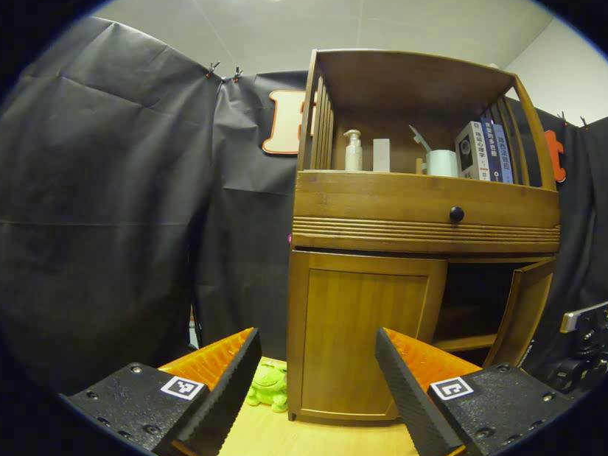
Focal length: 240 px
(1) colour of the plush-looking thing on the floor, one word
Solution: green
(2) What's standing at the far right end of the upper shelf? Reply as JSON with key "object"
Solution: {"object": "books"}
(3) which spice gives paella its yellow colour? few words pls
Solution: saffron
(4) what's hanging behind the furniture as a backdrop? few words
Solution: black curtains
(5) How far into the scene is the black knob near <456, 213>, counting from the camera, in cm?
Solution: 32 cm
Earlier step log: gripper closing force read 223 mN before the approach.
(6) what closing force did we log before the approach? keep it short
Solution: 223 mN
